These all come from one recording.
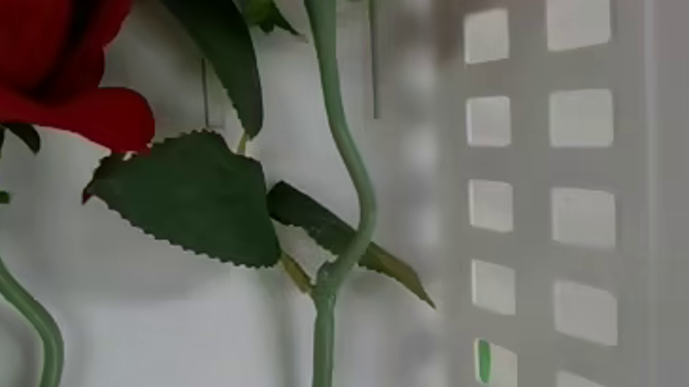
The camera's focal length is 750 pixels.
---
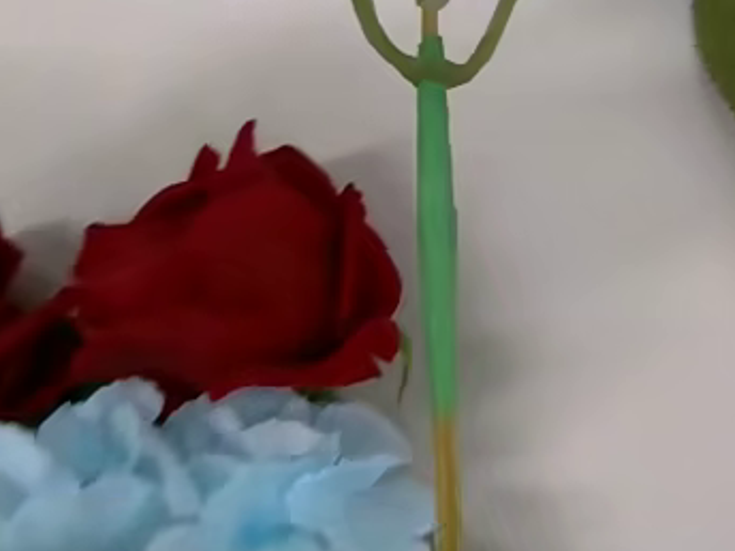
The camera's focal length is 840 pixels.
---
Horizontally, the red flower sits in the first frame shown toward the left.
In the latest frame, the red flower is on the left.
